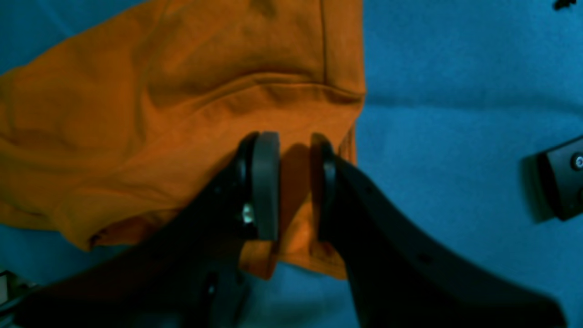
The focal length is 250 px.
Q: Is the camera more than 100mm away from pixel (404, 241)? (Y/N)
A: N
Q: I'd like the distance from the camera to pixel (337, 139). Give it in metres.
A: 0.128m
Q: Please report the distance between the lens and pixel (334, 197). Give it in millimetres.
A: 88mm
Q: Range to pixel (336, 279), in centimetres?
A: 15.9cm
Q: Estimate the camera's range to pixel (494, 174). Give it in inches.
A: 5.5in
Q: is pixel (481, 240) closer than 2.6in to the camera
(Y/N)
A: N
